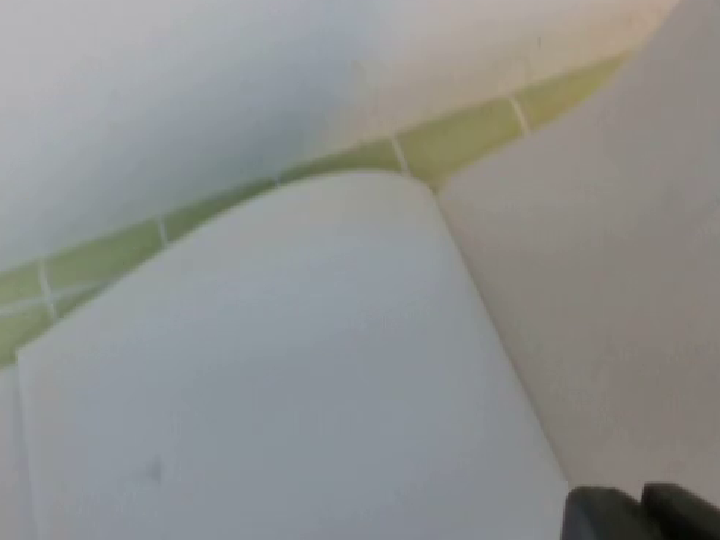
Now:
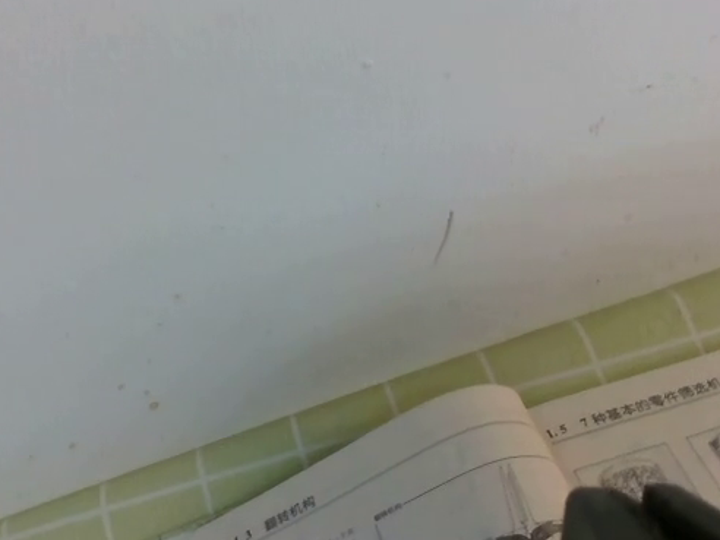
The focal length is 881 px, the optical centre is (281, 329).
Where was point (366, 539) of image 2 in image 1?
[240, 359]
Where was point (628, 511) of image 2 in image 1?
on the gripper
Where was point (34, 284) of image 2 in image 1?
out of view
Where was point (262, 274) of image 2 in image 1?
[87, 0]
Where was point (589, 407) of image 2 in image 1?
[516, 199]
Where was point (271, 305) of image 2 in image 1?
[107, 53]
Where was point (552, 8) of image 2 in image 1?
out of view
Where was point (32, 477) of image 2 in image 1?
out of view
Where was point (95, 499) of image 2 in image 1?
out of view
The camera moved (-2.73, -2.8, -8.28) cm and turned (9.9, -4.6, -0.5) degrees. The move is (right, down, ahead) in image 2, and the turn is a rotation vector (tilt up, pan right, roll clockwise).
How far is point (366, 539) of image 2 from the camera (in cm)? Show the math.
Same point in image 1: (240, 359)
Lens distortion: small
Without the rotation = (240, 359) rotated by (-9.9, 4.6, 0.5) degrees = (310, 514)
Parallax in x = 310 - 366 = -56 px
Pixels from centre = 310 - 281 = 29 px
Depth = (focal length * move right - pixels from centre * move ahead) / parallax = (881 * (-2.73) - 29 * (-8.28)) / (-56) = (-2405.13 - (-240.12)) / (-56) = -2165.01 / (-56) = 38.7 cm
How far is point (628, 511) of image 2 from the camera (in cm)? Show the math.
Same point in image 1: it moves with the camera, so can't triangulate
Depth by eye: about 10.1 cm
